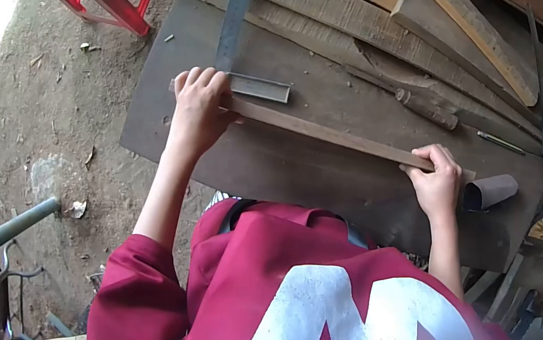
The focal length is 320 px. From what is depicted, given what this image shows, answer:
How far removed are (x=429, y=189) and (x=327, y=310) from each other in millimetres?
270

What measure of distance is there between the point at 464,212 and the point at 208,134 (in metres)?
0.478

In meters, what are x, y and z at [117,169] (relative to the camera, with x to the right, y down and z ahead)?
(-0.694, 0.017, 1.309)

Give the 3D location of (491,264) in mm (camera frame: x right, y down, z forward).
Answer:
(456, 223, 552)

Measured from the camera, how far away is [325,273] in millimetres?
243

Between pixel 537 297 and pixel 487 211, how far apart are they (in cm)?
75.4

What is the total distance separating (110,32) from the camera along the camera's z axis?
1.171m

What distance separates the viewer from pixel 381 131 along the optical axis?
0.491 meters

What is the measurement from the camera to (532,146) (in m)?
0.494

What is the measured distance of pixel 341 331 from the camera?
0.672 feet

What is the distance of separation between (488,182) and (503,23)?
311mm

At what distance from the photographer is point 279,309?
0.196 meters

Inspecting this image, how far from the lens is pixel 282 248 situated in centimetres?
26.6

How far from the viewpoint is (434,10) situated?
0.378 metres

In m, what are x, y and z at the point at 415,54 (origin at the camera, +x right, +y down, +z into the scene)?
(0.217, -0.176, 0.431)

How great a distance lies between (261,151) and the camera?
0.503 metres
